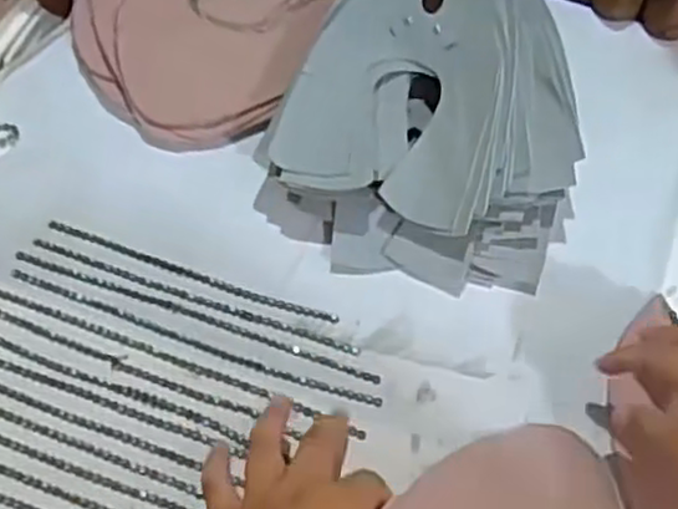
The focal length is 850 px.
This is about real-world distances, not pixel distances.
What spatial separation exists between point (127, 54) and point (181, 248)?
15.3 cm

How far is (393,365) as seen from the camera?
50.4cm

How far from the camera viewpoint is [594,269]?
21.12 inches

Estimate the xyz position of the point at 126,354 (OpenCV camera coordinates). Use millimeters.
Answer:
(-124, 58, 509)

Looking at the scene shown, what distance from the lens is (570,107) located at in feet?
1.719

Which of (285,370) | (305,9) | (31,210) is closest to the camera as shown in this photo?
(285,370)

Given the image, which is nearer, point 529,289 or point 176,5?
point 529,289

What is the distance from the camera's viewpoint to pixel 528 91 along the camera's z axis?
528 mm

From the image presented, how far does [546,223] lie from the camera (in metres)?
0.533

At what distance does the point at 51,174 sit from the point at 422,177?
24.5 centimetres

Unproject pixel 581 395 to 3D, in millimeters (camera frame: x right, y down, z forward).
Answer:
(143, 83, 496)

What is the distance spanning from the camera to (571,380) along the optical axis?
50.1 cm

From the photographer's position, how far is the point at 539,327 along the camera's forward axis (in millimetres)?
517

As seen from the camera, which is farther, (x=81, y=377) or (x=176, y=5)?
(x=176, y=5)

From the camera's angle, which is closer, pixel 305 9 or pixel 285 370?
pixel 285 370

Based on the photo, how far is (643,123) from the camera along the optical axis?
1.936 feet

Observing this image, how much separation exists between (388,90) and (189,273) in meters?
0.174

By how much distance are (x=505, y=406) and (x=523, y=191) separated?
13.0cm

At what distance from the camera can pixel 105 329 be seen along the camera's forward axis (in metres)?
0.518

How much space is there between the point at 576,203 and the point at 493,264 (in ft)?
0.262

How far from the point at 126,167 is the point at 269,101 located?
0.105 metres

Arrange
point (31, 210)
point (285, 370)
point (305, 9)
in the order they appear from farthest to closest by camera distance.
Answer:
1. point (305, 9)
2. point (31, 210)
3. point (285, 370)

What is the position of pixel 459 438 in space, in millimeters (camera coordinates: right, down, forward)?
(69, 104, 483)
